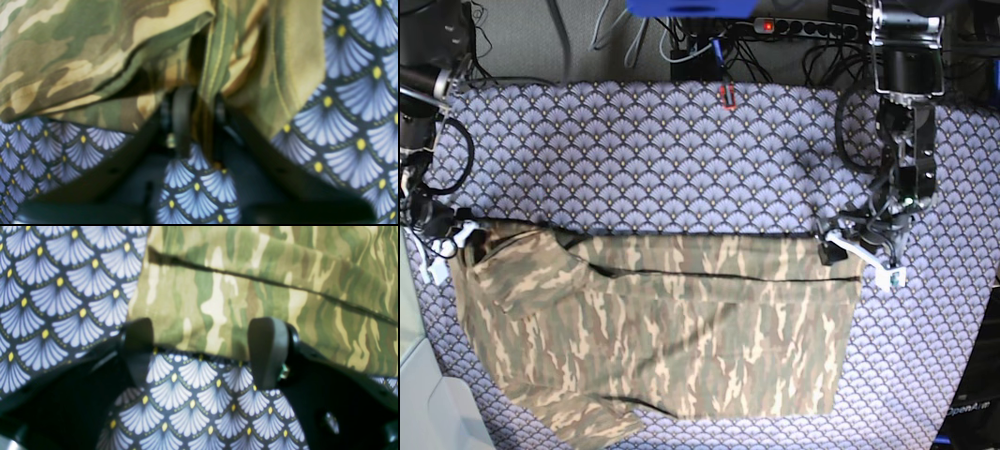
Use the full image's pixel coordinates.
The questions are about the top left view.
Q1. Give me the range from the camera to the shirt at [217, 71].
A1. around 9.9 centimetres

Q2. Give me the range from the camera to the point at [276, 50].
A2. around 9.1 centimetres

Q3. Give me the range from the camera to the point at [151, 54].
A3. around 10.8 centimetres

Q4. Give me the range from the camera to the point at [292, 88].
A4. around 9.2 centimetres

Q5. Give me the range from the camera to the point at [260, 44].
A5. around 9.4 centimetres

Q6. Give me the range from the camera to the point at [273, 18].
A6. around 9.0 centimetres

